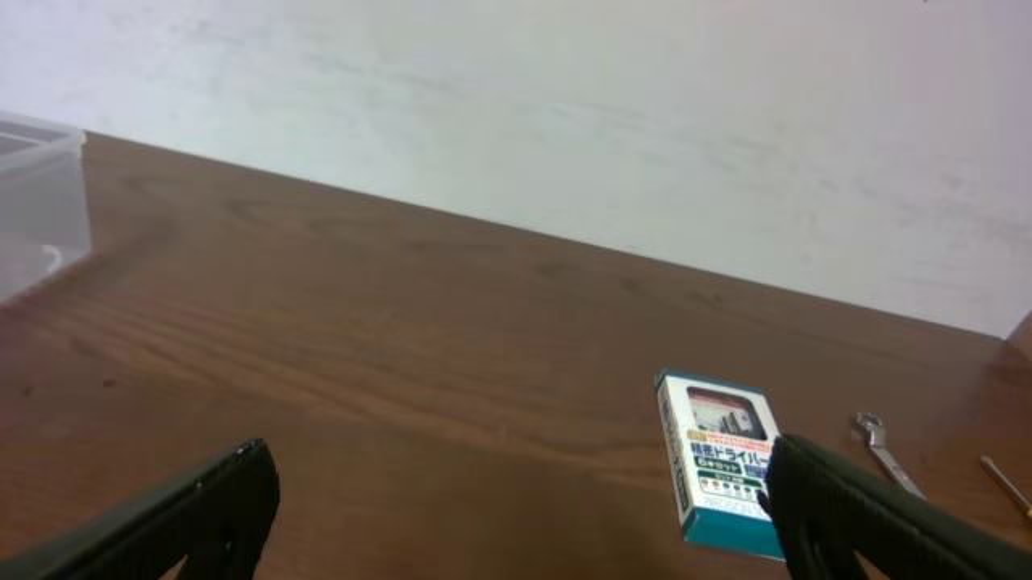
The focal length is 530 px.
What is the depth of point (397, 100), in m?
0.566
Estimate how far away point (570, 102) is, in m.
0.547
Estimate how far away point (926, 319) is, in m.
0.619
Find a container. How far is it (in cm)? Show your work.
Location: (44, 218)
Endpoints: (45, 121), (45, 279)
Apparent span = 279 − 121 = 158 px
True span ≈ 11.4 cm
Depth = focal length × true span ÷ apparent span = 530 × 11.4 ÷ 158 = 38.2 cm
